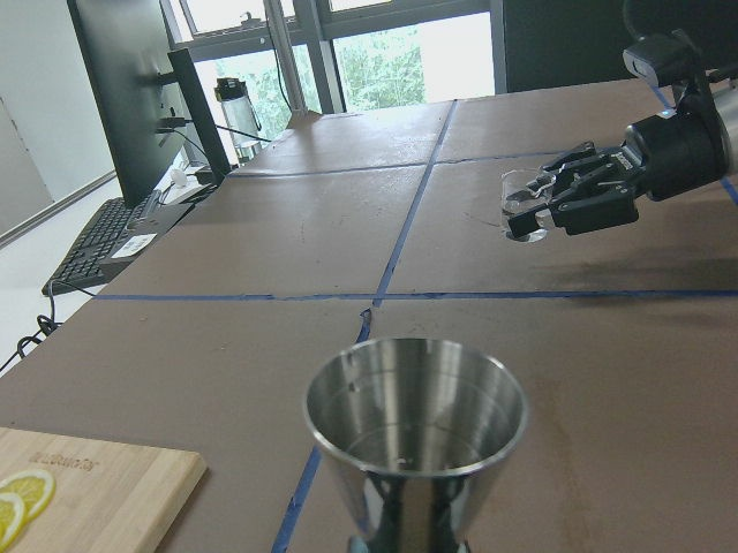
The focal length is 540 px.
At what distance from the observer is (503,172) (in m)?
0.826

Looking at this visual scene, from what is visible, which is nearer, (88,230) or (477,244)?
(477,244)

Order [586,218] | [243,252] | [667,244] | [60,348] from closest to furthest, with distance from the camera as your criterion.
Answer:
[586,218] < [667,244] < [60,348] < [243,252]

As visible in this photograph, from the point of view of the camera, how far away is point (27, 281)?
3.410 feet

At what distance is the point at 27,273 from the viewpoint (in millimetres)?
1072

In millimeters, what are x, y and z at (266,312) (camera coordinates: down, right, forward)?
(37, -116, 605)

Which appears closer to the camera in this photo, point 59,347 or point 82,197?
point 59,347

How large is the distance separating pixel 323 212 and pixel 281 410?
41.2cm

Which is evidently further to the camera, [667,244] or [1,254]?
[1,254]

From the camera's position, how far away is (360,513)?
0.715ft

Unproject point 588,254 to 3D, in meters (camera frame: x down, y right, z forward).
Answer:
(-0.028, 0.241, 0.589)

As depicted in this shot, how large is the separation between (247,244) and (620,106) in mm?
729

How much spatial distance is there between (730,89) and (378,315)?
1.197 ft

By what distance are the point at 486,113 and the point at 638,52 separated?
0.672 meters

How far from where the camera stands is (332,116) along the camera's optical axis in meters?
1.309

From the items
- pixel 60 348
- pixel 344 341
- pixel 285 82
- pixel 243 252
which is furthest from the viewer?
pixel 285 82

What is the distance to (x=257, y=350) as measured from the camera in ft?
1.801

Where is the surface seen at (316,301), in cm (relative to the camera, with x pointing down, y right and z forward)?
(2.5, -6.0, 60.8)

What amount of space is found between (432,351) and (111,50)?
83.1 cm

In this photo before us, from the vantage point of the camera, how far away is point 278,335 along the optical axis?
0.564 m

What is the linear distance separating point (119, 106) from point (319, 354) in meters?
0.592

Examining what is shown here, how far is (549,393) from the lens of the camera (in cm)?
42.8

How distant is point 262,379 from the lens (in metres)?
0.508
